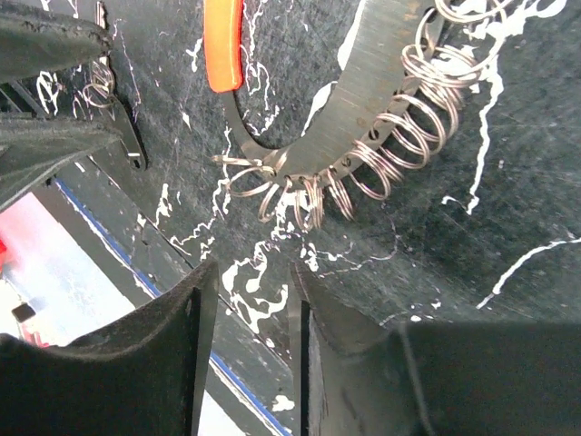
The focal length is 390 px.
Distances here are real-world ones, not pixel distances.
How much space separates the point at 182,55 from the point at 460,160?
0.434ft

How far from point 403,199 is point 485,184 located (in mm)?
28

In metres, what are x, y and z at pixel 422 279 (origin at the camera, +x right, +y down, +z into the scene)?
(0.052, 0.024, 0.159)

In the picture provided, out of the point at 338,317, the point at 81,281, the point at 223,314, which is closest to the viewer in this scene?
the point at 338,317

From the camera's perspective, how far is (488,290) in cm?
14.4

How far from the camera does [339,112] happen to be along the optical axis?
14.6cm

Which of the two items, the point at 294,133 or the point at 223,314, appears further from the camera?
the point at 223,314

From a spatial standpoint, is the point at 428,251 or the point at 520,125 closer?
the point at 520,125

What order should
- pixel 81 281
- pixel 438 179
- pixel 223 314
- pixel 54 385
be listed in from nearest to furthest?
pixel 54 385
pixel 438 179
pixel 223 314
pixel 81 281

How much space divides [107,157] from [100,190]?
0.152 ft

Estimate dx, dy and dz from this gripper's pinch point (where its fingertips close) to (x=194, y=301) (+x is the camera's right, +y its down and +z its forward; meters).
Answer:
(-0.011, 0.004, -0.040)

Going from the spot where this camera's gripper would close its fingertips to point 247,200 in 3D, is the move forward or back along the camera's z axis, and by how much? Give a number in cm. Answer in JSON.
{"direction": "forward", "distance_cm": 5.2}

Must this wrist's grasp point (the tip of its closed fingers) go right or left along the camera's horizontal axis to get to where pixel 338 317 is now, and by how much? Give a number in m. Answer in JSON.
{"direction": "right", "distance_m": 0.026}

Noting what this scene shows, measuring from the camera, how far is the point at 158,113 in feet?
0.70

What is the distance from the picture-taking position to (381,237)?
16.2 centimetres

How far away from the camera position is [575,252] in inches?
4.82

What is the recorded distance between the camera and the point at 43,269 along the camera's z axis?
50.8 centimetres

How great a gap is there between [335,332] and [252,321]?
17.8 centimetres

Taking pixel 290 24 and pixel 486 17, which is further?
pixel 290 24

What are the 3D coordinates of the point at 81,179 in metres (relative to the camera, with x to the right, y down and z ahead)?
(-0.174, -0.032, 0.318)

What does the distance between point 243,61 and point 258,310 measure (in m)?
0.14

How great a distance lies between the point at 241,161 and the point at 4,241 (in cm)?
56.2

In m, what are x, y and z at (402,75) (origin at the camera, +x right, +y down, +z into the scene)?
(0.036, -0.046, 0.129)

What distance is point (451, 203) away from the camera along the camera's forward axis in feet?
0.45

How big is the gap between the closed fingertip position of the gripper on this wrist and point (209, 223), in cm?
8.9

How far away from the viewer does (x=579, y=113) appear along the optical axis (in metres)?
0.11

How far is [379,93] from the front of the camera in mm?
135
